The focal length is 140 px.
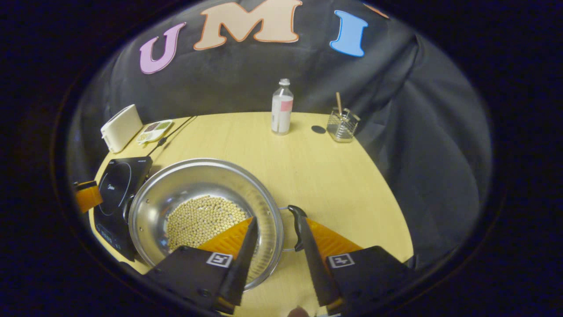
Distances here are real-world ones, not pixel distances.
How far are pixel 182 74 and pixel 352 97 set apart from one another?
29.14 inches

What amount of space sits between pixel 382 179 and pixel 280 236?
1.177 ft

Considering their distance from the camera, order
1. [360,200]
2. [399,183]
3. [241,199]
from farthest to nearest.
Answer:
[399,183], [360,200], [241,199]

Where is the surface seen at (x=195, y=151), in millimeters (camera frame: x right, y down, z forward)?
(-256, -36, 363)

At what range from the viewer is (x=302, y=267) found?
0.177 meters

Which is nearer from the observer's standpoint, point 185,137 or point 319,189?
point 319,189

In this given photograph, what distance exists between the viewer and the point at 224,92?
1.524 ft

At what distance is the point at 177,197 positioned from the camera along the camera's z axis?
23.3 cm

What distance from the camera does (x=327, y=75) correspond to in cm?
44.4

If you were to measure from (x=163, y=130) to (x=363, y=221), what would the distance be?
719mm

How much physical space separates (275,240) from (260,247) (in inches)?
1.85

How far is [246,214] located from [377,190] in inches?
13.16

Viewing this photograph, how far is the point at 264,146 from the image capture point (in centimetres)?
40.2

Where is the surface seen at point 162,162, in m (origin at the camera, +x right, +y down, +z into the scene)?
(-0.363, 0.001, 0.314)

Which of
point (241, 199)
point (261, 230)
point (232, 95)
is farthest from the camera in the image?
point (232, 95)

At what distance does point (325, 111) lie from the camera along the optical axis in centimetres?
59.4

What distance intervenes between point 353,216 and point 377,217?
7.0cm

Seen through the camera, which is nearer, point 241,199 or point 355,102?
point 241,199

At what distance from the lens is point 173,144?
14.80 inches

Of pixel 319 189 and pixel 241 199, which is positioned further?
pixel 319 189

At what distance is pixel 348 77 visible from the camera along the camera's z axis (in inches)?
17.37

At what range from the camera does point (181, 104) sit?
456 mm

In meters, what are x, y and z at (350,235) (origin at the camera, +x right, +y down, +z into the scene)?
(0.139, 0.169, 0.227)
